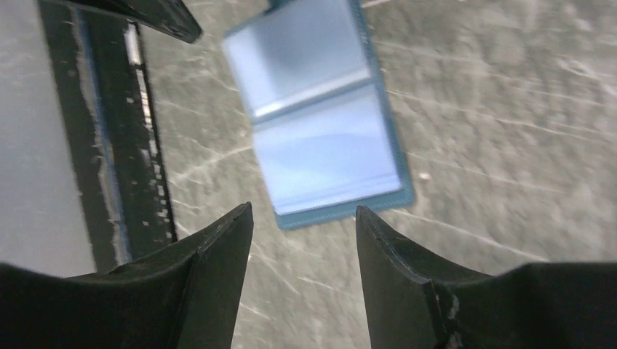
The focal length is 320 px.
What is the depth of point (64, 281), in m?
0.041
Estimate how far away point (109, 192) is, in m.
0.315
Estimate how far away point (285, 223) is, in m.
0.243
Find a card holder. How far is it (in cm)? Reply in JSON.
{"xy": [298, 51], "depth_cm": 20.9}
